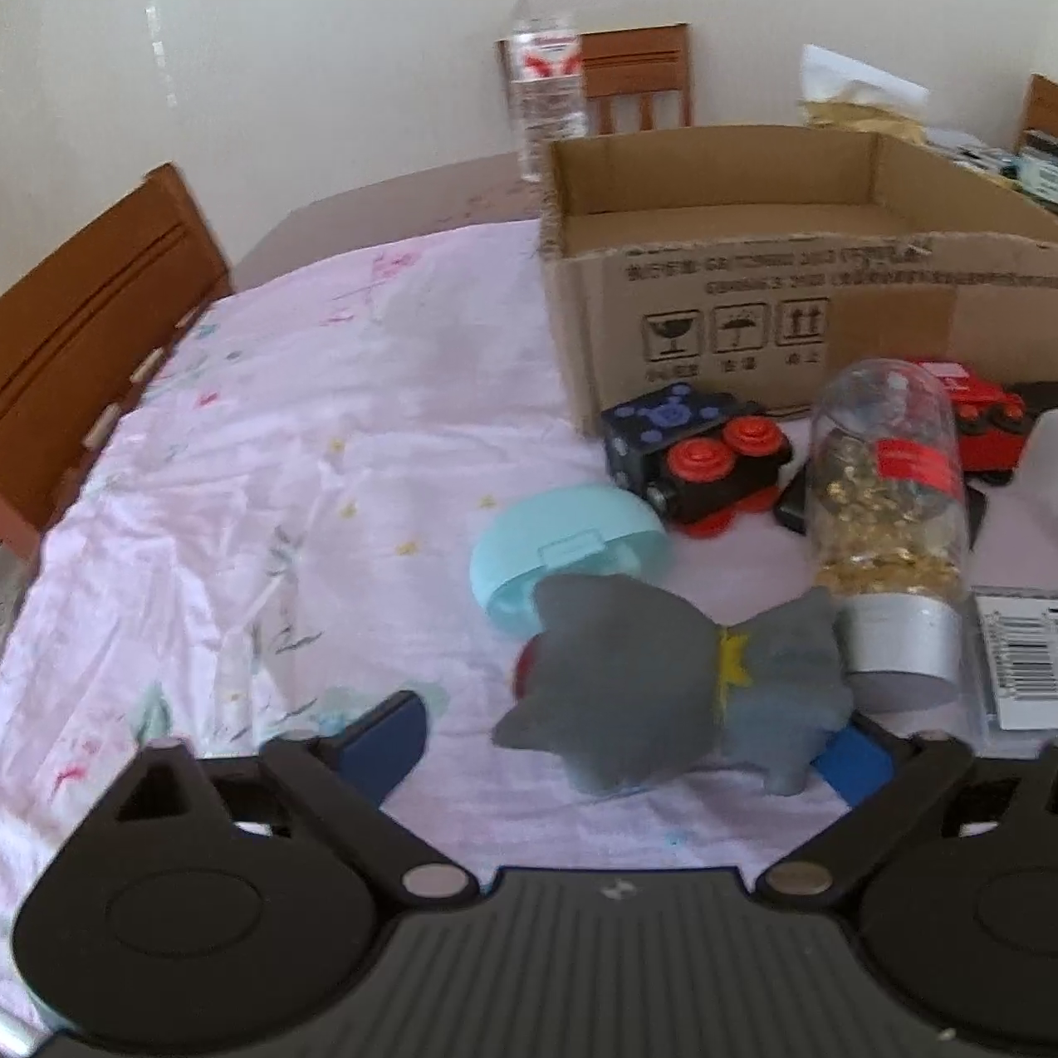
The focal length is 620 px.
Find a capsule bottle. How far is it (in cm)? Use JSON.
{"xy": [891, 534], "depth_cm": 14.1}
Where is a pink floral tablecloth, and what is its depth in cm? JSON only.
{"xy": [252, 459], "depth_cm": 24.7}
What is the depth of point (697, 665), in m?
0.129
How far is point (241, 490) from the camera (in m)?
0.234
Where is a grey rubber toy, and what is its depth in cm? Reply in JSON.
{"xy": [667, 693], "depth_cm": 12.6}
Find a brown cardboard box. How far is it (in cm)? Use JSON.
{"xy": [791, 326], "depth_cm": 20.4}
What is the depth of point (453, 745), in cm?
15.9
